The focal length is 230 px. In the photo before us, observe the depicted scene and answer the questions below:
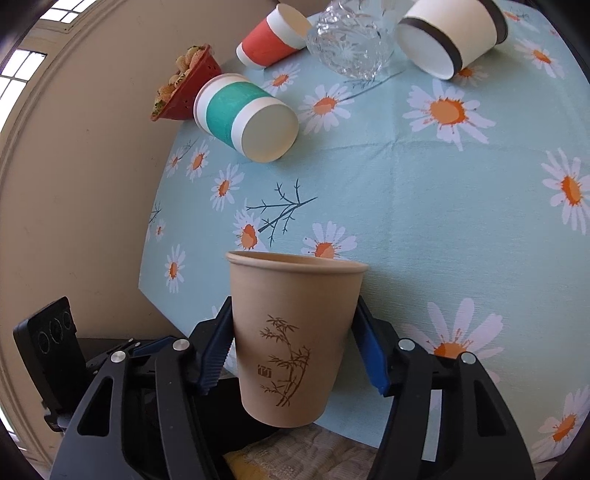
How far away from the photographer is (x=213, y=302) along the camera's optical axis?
8.24 inches

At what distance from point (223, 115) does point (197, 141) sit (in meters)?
0.197

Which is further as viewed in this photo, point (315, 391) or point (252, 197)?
point (252, 197)

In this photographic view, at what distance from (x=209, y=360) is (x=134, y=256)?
0.675 meters

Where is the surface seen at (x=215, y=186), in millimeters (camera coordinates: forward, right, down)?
(246, -89, -68)

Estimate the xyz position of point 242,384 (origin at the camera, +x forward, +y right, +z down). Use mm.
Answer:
(98, -25, 71)

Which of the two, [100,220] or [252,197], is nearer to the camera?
[252,197]

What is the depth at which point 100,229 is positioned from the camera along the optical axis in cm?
47.5

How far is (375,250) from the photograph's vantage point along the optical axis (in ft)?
0.420

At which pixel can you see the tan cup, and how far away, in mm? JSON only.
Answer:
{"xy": [292, 341], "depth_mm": 82}

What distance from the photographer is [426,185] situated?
0.375 ft

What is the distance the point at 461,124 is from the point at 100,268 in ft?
2.575

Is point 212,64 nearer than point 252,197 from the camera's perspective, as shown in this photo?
No

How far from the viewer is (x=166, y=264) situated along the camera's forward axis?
293mm

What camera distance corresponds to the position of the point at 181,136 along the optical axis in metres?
0.374

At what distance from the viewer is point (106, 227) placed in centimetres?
49.1

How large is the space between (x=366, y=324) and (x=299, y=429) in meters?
0.419

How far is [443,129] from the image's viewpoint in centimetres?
10.9
